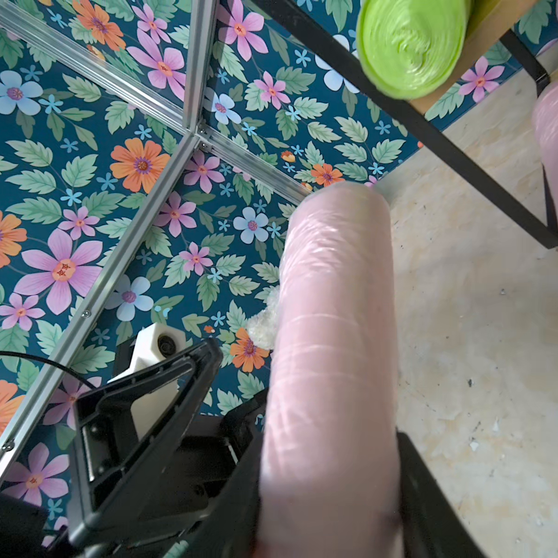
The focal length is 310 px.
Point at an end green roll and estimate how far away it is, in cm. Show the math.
Pixel: (412, 33)
Endpoints: (358, 49), (461, 49)
Size in pixels = 461 − 358 = 103 px
Physical size ≈ 4.5 cm
Distance from the camera = focal length × physical size ÷ size in pixels = 310 × 4.5 ÷ 103 = 13.5 cm
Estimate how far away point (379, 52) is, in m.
0.142
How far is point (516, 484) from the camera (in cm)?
20.8
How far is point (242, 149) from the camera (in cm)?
75.2
